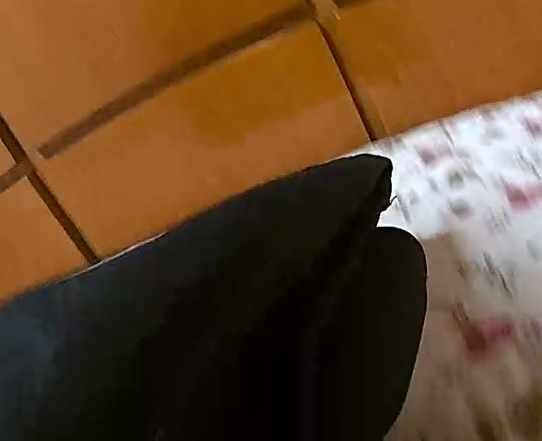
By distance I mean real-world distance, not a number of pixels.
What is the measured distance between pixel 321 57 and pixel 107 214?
299 mm

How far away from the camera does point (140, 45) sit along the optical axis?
0.477 metres

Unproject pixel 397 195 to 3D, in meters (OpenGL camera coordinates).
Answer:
(0.091, 0.020, -0.358)

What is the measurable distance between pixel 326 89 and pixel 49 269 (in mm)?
414

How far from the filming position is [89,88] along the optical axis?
502 mm

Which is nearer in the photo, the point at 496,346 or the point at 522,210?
the point at 496,346

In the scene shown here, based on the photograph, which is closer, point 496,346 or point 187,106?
point 496,346

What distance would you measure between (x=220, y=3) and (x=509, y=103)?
0.922ft

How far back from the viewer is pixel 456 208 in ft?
1.011

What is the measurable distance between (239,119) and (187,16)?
117 mm

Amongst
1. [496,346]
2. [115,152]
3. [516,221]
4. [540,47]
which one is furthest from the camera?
[115,152]

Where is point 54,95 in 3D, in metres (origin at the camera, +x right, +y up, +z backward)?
(-0.234, 0.144, -0.509)

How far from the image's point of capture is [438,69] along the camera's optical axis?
45.1 centimetres

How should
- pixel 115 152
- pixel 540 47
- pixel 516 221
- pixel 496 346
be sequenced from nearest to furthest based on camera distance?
pixel 496 346 → pixel 516 221 → pixel 540 47 → pixel 115 152

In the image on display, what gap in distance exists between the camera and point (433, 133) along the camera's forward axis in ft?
1.410

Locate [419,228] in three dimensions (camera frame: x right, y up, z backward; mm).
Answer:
(92, -4, -306)

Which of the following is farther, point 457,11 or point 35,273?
point 35,273

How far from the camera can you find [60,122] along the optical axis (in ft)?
1.719

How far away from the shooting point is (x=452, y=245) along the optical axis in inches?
10.86

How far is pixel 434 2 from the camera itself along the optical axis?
423 millimetres

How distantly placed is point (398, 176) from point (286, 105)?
6.13 inches

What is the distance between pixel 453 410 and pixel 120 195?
459 mm

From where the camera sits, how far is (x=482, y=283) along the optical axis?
0.780ft
